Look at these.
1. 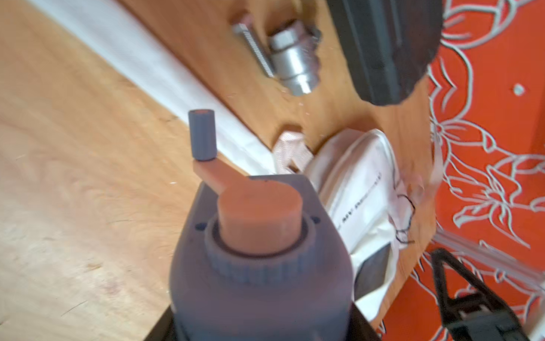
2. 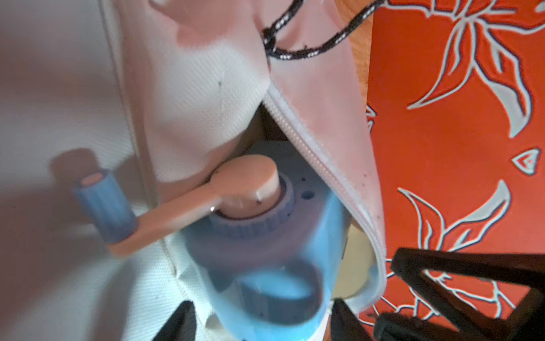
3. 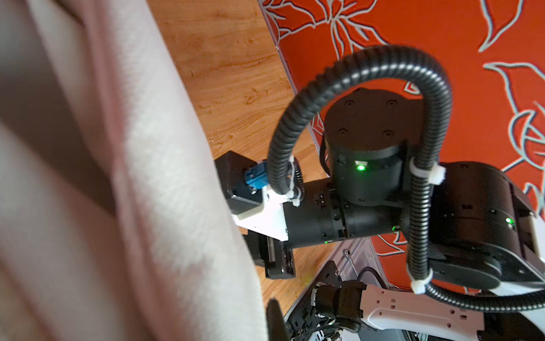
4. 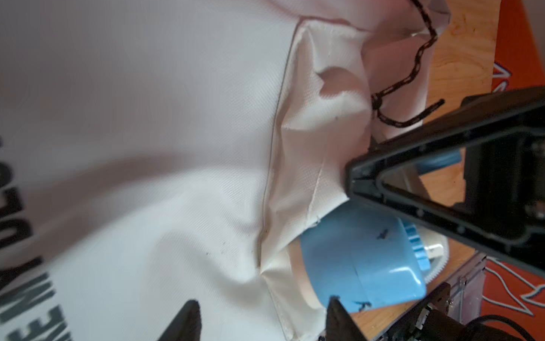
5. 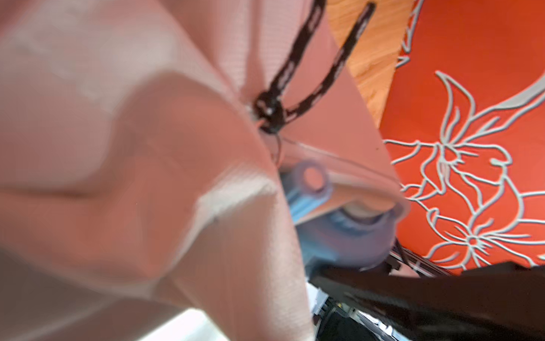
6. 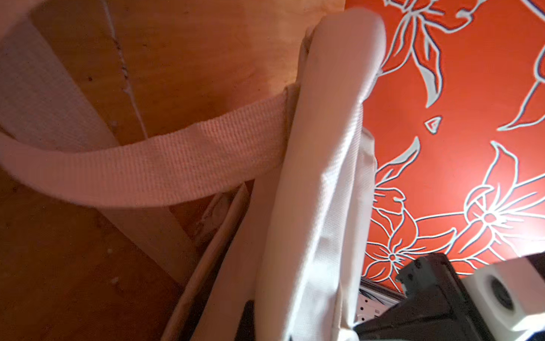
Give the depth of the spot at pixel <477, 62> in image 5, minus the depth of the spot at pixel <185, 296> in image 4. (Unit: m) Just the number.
0.360
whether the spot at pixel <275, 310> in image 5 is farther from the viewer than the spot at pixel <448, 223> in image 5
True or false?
False.
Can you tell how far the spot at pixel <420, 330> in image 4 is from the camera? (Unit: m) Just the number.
0.465
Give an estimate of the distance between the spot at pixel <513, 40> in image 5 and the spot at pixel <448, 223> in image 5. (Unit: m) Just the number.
0.404
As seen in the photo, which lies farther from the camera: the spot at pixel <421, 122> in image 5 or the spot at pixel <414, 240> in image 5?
spot at pixel <414, 240> in image 5
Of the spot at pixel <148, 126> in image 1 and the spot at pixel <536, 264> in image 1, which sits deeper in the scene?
spot at pixel <536, 264> in image 1
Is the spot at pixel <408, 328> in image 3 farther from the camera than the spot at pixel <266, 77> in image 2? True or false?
True.
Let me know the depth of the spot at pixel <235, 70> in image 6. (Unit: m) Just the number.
0.191
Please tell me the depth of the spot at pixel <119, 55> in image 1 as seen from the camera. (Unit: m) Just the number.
0.184
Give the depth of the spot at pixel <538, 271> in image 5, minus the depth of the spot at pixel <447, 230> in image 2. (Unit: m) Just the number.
-0.409
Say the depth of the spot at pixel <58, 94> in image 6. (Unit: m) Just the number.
0.085
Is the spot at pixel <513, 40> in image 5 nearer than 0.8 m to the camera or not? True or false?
True.
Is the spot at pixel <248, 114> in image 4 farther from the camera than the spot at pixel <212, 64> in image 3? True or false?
False.
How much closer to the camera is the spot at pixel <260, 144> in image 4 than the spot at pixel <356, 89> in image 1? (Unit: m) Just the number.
0.191
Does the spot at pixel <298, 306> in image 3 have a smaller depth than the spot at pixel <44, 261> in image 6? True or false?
False.
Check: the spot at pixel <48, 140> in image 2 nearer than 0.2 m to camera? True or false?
True.
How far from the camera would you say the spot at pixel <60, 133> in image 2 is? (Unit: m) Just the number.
0.075
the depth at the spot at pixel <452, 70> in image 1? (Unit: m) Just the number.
0.506
